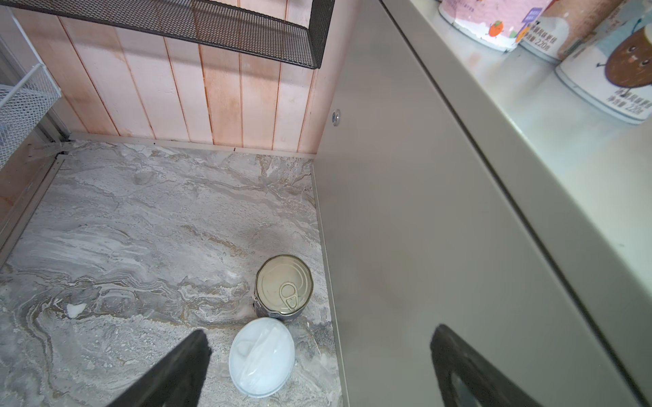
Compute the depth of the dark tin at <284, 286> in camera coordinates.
Approx. 290mm
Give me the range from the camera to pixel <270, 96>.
Approx. 476mm
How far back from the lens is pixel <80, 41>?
Approx. 362mm
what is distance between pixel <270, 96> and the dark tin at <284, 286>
Approx. 369mm
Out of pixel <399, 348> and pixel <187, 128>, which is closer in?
Pixel <399, 348>
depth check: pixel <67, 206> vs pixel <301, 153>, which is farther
Pixel <301, 153>
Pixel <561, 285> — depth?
Approx. 98mm
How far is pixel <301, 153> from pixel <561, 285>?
Approx. 522mm
